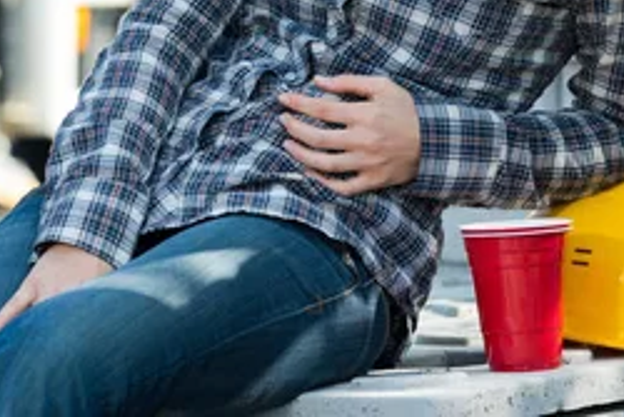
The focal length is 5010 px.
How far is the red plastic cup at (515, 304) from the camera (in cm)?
576.2
